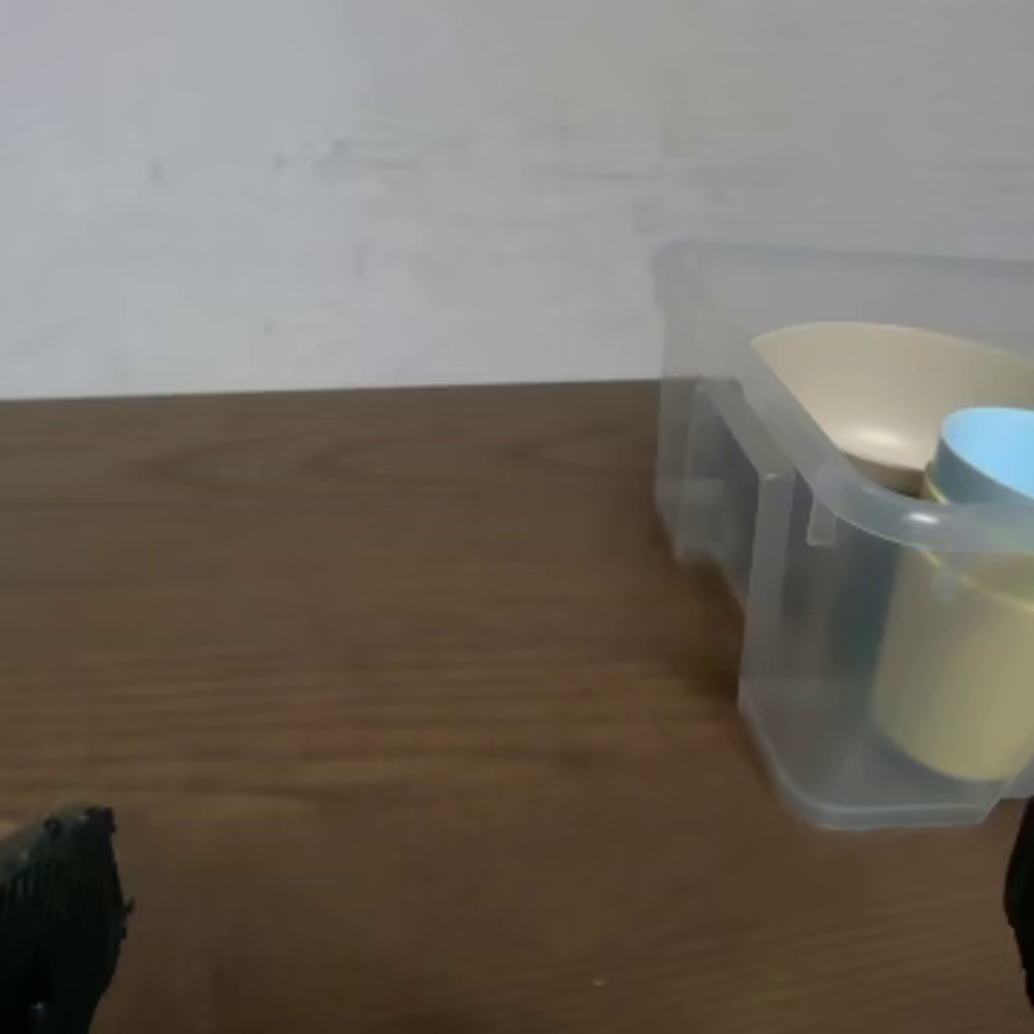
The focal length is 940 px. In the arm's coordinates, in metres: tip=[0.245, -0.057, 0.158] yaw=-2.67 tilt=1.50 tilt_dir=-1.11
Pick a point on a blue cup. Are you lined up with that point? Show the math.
Blue cup: pixel (1015, 455)
Going straight down, the gripper lands: below the image
Offset right in the image ≈ 0.165 m
Offset up in the image ≈ 0.217 m
Image right, in the arm's axes = (cos(yaw), sin(yaw)) = (cos(-2.67), sin(-2.67)) = (-0.891, -0.454)
Image up, in the arm's axes = (-sin(yaw), cos(yaw)) = (0.454, -0.891)
Move = offset right × image right + offset up × image up = 0.165 × (-0.891, -0.454) + 0.217 × (0.454, -0.891) = (-0.048, -0.268) m
New position = tip + move = (0.245, -0.057) + (-0.048, -0.268) = (0.197, -0.325) m
Distance to move = √((-0.048)² + (-0.268)²) = 0.272 m
Lined up (within 0.02 m)? 0.272 ≥ 0.02, so no
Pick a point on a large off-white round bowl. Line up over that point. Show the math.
Large off-white round bowl: pixel (880, 377)
Going straight down, the gripper lands: below the image
Offset right in the image ≈ 0.179 m
Offset up in the image ≈ 0.379 m
Image right, in the arm's axes = (cos(yaw), sin(yaw)) = (cos(-2.67), sin(-2.67)) = (-0.891, -0.454)
Image up, in the arm's axes = (-sin(yaw), cos(yaw)) = (0.454, -0.891)
Move = offset right × image right + offset up × image up = 0.179 × (-0.891, -0.454) + 0.379 × (0.454, -0.891) = (0.013, -0.419) m
New position = tip + move = (0.245, -0.057) + (0.013, -0.419) = (0.258, -0.476) m
Distance to move = √(0.013² + (-0.419)²) = 0.419 m
Lined up already (within 0.02 m)? 0.419 ≥ 0.02, so no
